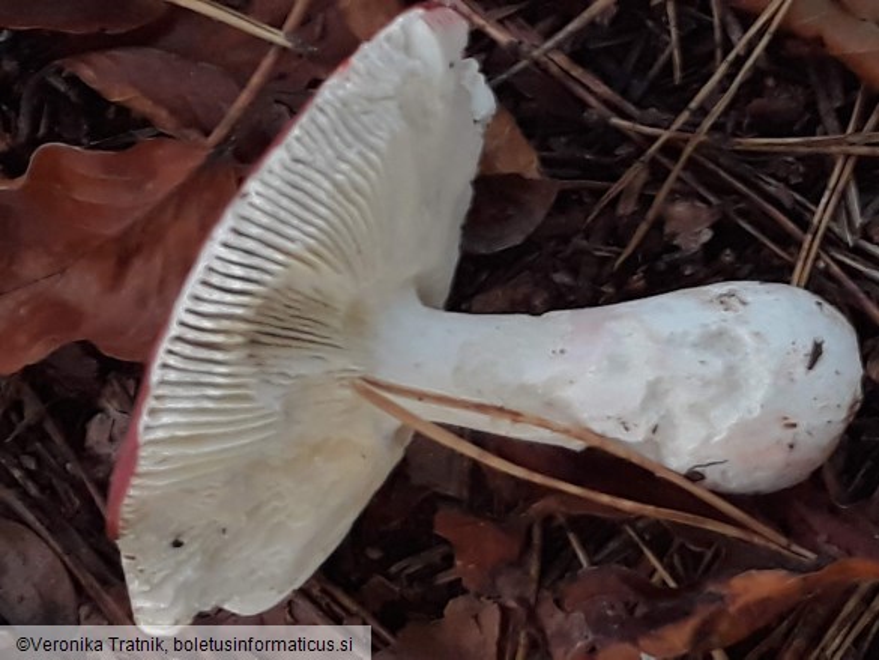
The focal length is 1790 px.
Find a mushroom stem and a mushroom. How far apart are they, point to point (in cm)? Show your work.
Mushroom stem: at (651, 378), depth ≈ 22.1 cm
Mushroom: at (379, 313), depth ≈ 22.1 cm
Difference in the image plane ≈ 3.5 cm
Depth difference = 22.1 - 22.1 = 0.0 cm
Straight-line distance = sqrt(difference in the image plane^2 + depth difference^2) = sqrt(3.5^2 + 0.0^2) = 3.5 cm
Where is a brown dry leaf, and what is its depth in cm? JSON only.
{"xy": [160, 87], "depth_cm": 24.2}
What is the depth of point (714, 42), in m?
0.252
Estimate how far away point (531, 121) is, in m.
0.254
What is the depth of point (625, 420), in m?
0.223
